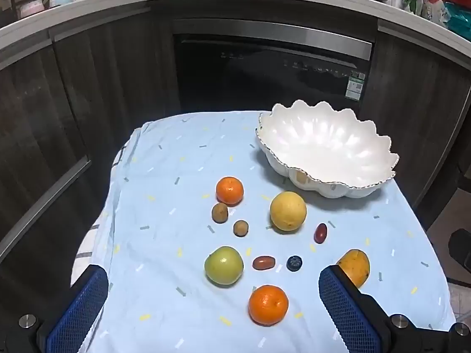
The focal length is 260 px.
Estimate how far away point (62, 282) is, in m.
0.620
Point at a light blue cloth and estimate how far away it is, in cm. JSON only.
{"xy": [175, 346], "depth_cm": 25.8}
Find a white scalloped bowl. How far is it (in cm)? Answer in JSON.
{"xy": [331, 153], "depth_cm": 49.7}
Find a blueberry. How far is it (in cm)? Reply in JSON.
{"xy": [294, 263], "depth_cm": 32.3}
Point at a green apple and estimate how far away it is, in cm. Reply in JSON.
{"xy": [224, 267], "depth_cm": 29.3}
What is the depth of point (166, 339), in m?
0.264
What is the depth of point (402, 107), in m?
0.535
